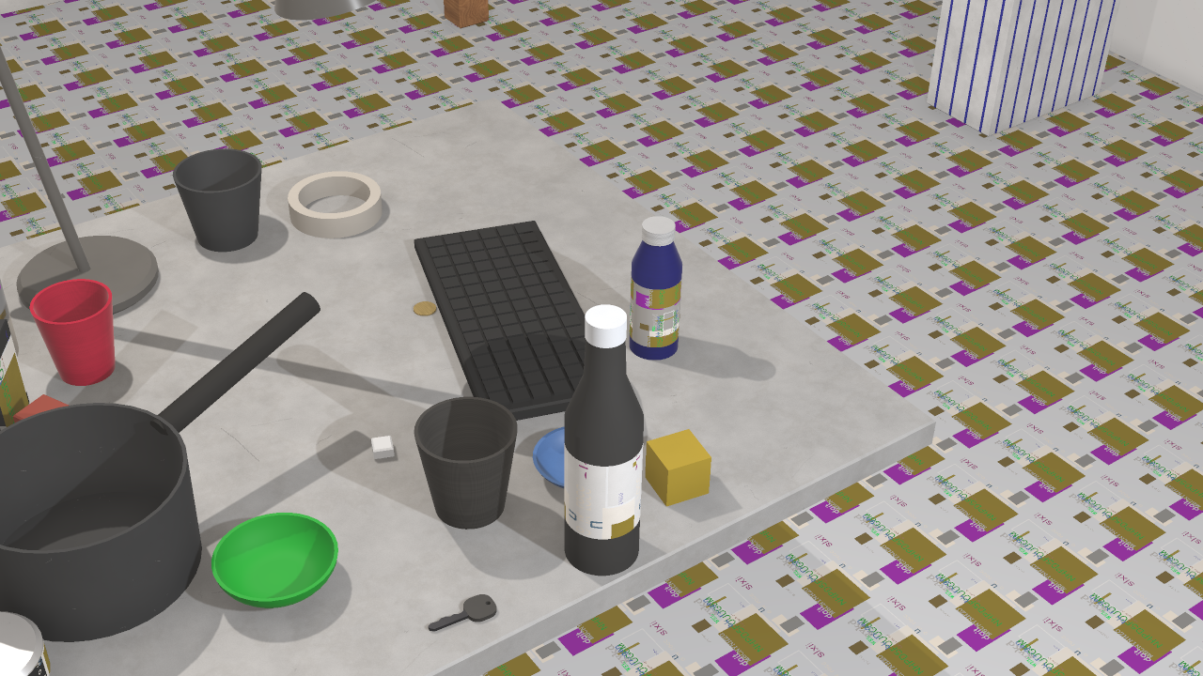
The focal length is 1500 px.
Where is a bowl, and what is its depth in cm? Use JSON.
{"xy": [274, 560], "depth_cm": 119.0}
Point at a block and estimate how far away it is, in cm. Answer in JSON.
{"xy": [382, 447], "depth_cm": 129.1}
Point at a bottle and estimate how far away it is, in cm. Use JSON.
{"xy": [655, 292], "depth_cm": 136.6}
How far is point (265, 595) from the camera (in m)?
1.159
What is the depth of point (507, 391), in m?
1.349
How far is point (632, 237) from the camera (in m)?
1.584
